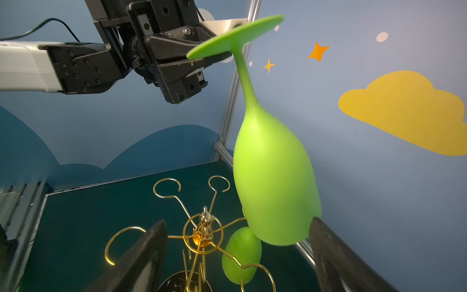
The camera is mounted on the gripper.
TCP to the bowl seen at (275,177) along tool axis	1.5 inches
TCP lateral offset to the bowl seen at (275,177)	right 1.3 inches
